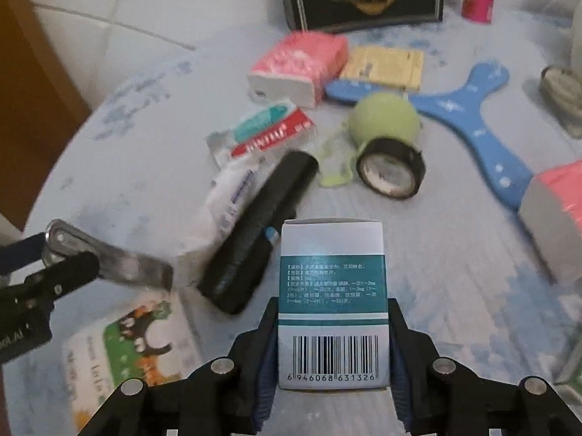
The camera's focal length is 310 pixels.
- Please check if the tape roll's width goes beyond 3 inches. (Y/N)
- N
